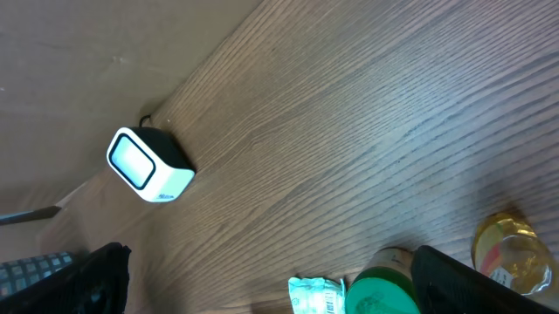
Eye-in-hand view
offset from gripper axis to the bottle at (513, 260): right: 167 mm and down: 79 mm
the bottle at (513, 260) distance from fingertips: 201 mm
